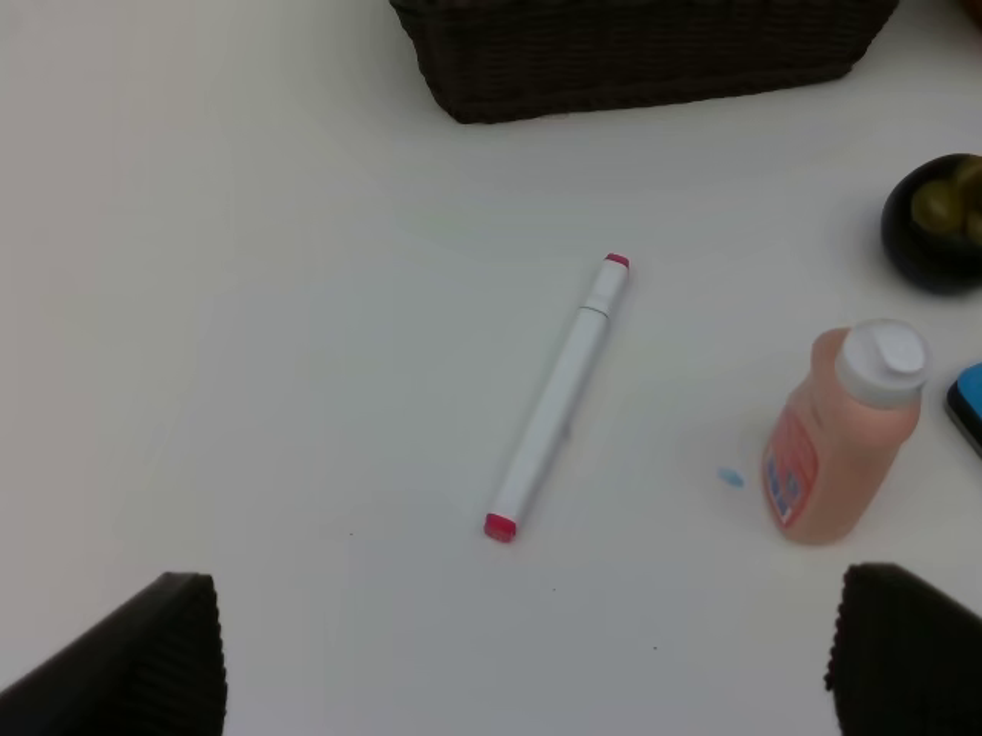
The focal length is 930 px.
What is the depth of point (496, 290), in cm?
43.8
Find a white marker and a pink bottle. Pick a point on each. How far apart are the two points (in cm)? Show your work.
White marker: pixel (550, 420), depth ≈ 38.8 cm
Pink bottle: pixel (847, 420), depth ≈ 31.0 cm
Difference in the image plane ≈ 9.3 cm
Depth difference = 38.8 - 31.0 = 7.8 cm
Distance = √(difference in the image plane² + depth difference²) = √(9.3² + 7.8²) = 12.1 cm
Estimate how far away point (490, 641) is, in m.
0.344
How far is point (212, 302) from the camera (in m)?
0.434
